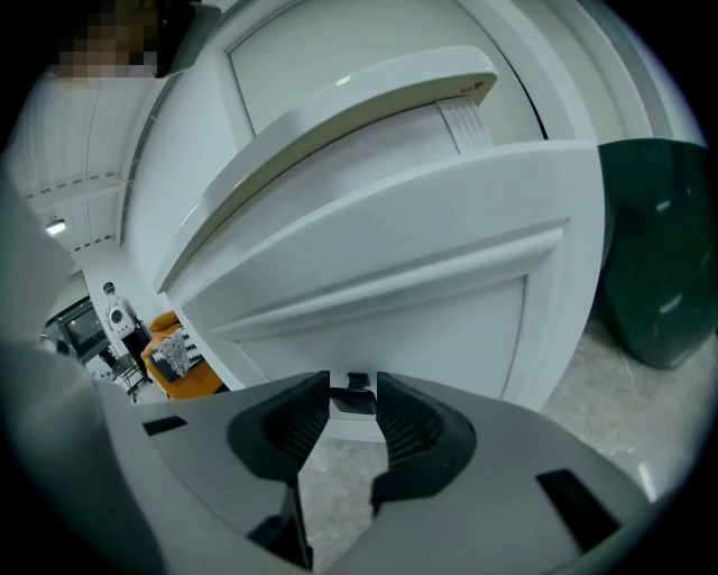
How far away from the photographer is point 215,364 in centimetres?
51.3

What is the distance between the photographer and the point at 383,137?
16.2 cm

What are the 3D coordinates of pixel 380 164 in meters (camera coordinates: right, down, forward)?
(0.030, -0.154, 0.178)

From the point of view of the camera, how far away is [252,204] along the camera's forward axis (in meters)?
0.232

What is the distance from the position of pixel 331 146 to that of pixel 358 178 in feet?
0.183

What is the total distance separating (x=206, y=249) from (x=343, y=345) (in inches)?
15.33

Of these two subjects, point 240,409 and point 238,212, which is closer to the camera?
point 240,409

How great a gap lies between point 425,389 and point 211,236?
0.417 m

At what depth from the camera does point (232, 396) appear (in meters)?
0.056

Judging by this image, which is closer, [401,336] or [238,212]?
[401,336]

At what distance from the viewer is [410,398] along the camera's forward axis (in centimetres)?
6.7

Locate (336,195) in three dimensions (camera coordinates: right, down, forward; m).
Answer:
(-0.027, -0.125, 0.205)

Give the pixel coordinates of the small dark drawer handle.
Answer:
[356, 386]

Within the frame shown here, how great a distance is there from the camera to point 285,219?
0.233m

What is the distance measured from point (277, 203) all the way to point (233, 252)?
141 mm

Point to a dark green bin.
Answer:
[661, 258]

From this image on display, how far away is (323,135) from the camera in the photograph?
6.22 inches

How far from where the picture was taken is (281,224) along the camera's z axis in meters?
0.238

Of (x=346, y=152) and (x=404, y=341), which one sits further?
(x=346, y=152)
